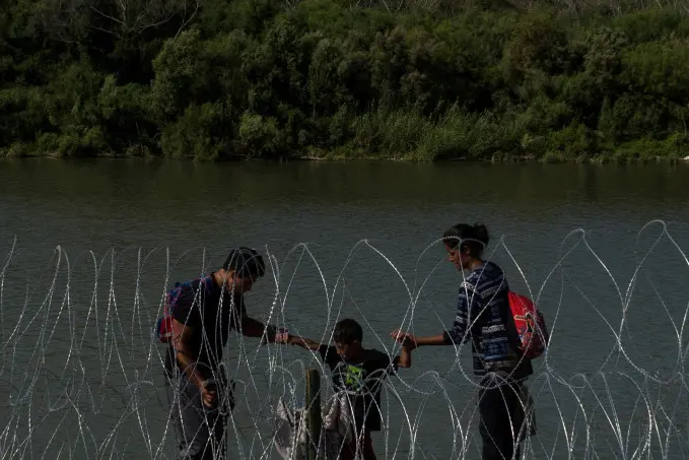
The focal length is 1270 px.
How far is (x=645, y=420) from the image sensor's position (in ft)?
28.2

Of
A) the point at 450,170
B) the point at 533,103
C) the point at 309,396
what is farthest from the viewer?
the point at 533,103

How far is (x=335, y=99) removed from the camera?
45.3m

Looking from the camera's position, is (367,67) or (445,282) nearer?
(445,282)

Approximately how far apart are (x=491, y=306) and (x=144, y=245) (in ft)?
46.7

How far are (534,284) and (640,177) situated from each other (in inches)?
868

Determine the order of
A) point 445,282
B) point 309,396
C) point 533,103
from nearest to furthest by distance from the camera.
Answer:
1. point 309,396
2. point 445,282
3. point 533,103

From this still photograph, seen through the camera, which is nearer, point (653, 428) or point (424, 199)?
point (653, 428)

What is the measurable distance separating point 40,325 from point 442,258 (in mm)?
6178

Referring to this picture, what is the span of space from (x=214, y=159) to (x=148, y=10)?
1009 cm

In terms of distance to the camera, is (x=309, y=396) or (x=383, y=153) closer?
(x=309, y=396)

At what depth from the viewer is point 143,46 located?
49275mm

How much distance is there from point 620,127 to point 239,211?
2383 centimetres

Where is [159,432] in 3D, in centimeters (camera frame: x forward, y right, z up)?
(893, -131, -143)

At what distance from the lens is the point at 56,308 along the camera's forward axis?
42.7 ft

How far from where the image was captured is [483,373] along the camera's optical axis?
6381 millimetres

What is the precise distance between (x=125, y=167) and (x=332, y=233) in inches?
736

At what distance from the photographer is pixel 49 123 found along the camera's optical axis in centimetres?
4521

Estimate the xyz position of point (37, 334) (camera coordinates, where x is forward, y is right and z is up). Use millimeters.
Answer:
(11515, -2808, -953)

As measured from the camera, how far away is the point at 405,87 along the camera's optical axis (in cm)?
4558

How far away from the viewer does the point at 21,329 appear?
38.0ft

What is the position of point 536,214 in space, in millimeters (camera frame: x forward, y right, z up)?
(24644, 3682, 287)

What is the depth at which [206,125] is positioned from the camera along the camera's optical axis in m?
43.1
